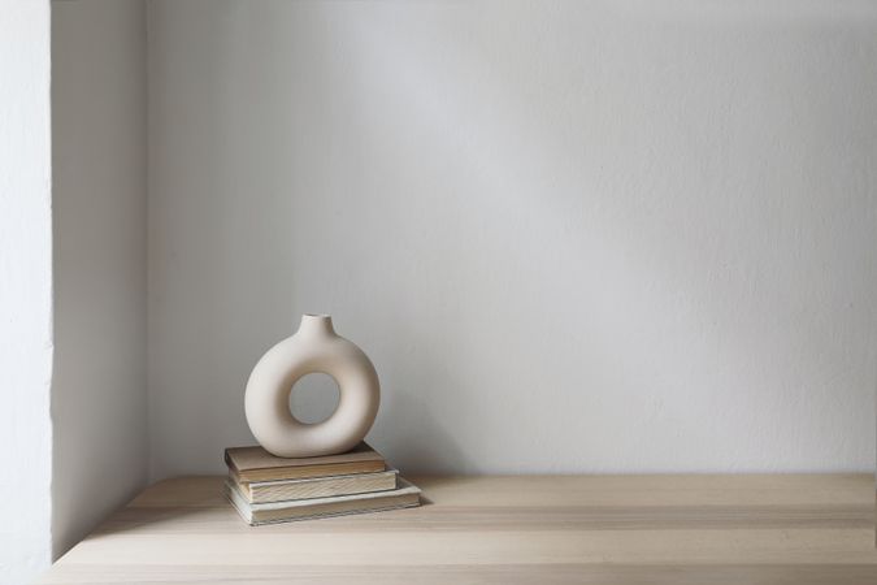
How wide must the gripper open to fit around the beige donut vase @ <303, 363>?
approx. 16 cm
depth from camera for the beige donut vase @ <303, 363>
approx. 149 cm
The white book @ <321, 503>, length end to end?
approx. 21 cm
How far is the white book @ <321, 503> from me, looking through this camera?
approx. 146 cm
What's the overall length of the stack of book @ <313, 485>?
approx. 22 cm
